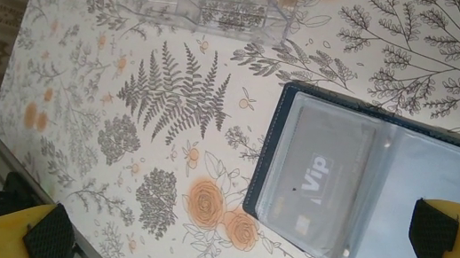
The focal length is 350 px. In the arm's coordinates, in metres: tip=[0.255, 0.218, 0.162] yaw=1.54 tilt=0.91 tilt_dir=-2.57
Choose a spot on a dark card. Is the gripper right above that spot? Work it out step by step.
Dark card: pixel (315, 184)
Going straight down, the gripper lands at: (382, 197)
Gap right in the picture ≈ -0.040 m
Gap up in the picture ≈ 0.008 m
Picture right, in the arm's axes = (cos(yaw), sin(yaw)) = (cos(1.54), sin(1.54)) = (0.031, 1.000)
Picture up, in the arm's axes = (-sin(yaw), cos(yaw)) = (-1.000, 0.031)
Move = gap right · picture right + gap up · picture up = -0.040 · (0.031, 1.000) + 0.008 · (-1.000, 0.031) = (-0.009, -0.040) m
Target = tip + move = (0.255, 0.218) + (-0.009, -0.040) = (0.246, 0.178) m
Length of the move = √((-0.009)² + (-0.040)²) = 0.041 m
Lined up (within 0.02 m)? 0.041 ≥ 0.02, so no
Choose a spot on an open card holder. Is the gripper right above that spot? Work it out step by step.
Open card holder: pixel (264, 168)
Going straight down, the gripper lands at: (382, 197)
Gap right in the picture ≈ -0.082 m
Gap up in the picture ≈ 0.020 m
Picture right, in the arm's axes = (cos(yaw), sin(yaw)) = (cos(1.54), sin(1.54)) = (0.031, 1.000)
Picture up, in the arm's axes = (-sin(yaw), cos(yaw)) = (-1.000, 0.031)
Move = gap right · picture right + gap up · picture up = -0.082 · (0.031, 1.000) + 0.020 · (-1.000, 0.031) = (-0.023, -0.081) m
Target = tip + move = (0.255, 0.218) + (-0.023, -0.081) = (0.232, 0.137) m
Length of the move = √((-0.023)² + (-0.081)²) = 0.084 m
Lined up (within 0.02 m)? 0.084 ≥ 0.02, so no
